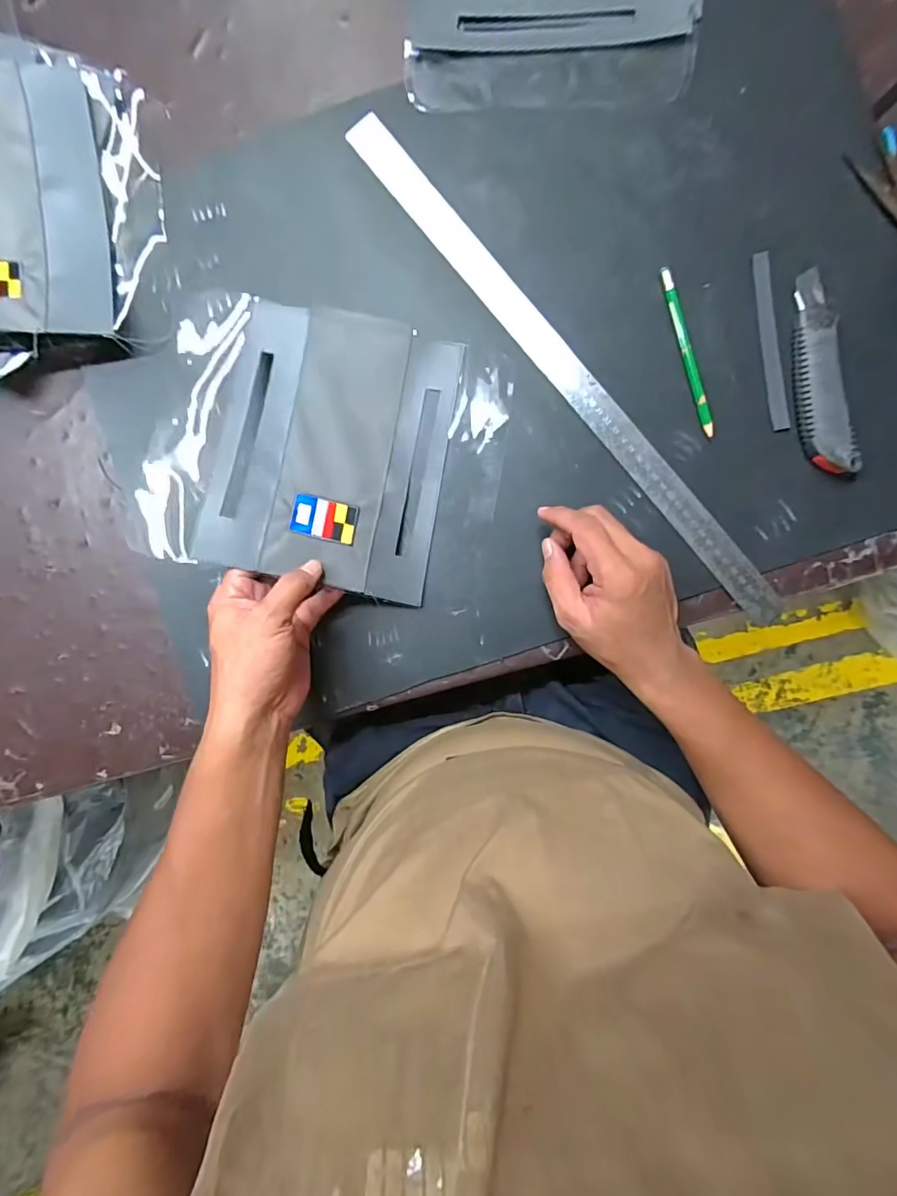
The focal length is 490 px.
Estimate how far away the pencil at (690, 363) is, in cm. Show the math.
Edges: (662, 268), (711, 439)
Actual span across the line of sight ≈ 14.2 cm
Span in the image = √((711 - 662)² + (439 - 268)²) = 178 px
Depth = focal length × actual span / span in the image = 490 × 14.2 / 178 = 39.1 cm
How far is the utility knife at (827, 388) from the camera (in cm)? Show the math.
Edges: (800, 273), (834, 476)
Actual span across the line of sight ≈ 15.9 cm
Span in the image = √((834 - 800)² + (476 - 273)²) = 206 px
Depth = focal length × actual span / span in the image = 490 × 15.9 / 206 = 37.8 cm
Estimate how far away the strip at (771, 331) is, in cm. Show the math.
Edges: (758, 252), (781, 431)
Actual span across the line of sight ≈ 14.5 cm
Span in the image = √((781 - 758)² + (431 - 252)²) = 180 px
Depth = focal length × actual span / span in the image = 490 × 14.5 / 180 = 39.5 cm
